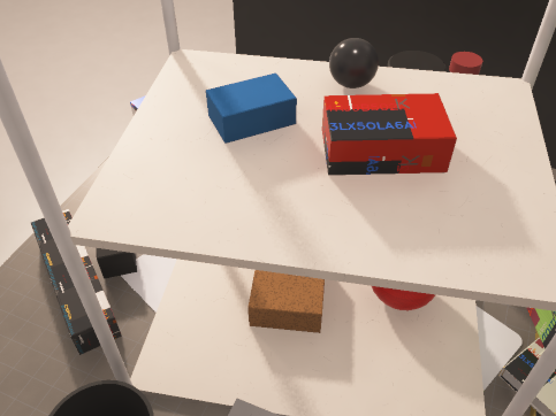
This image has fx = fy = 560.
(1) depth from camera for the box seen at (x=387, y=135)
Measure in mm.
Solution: 394mm
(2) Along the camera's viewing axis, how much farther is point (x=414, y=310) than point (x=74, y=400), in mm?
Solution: 166mm
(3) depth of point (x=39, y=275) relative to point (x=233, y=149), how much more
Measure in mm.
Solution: 201mm
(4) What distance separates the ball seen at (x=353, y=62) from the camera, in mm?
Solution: 463mm
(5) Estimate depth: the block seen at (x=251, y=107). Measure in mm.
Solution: 430mm
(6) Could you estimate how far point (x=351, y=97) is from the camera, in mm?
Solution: 427mm
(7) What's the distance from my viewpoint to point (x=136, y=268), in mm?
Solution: 633mm
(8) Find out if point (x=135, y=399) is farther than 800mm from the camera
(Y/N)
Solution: N
